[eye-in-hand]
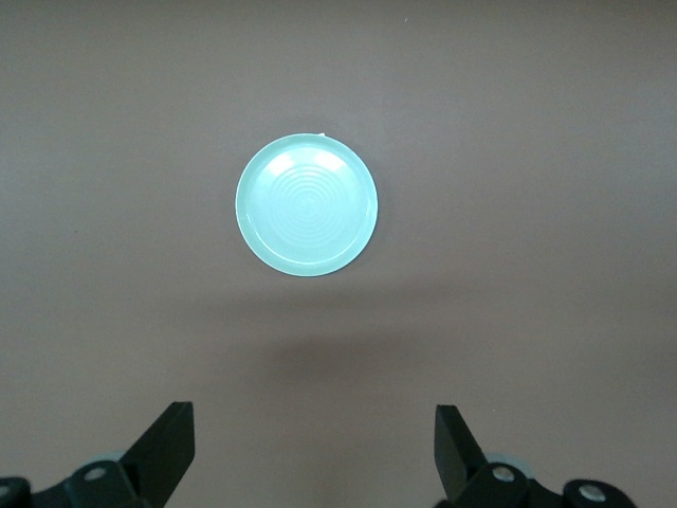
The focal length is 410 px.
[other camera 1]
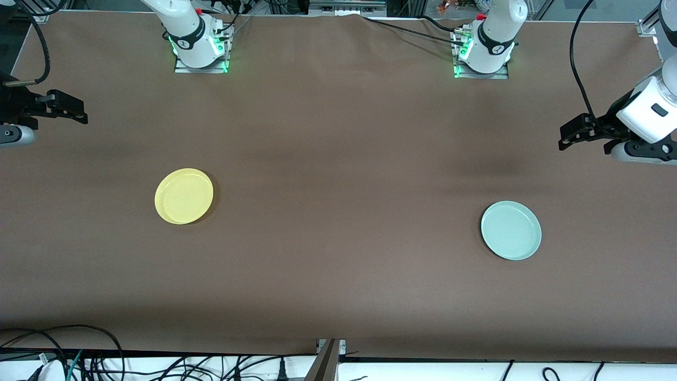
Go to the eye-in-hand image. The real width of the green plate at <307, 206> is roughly 18.6 centimetres.
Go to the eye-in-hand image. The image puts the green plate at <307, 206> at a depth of 54.1 centimetres.
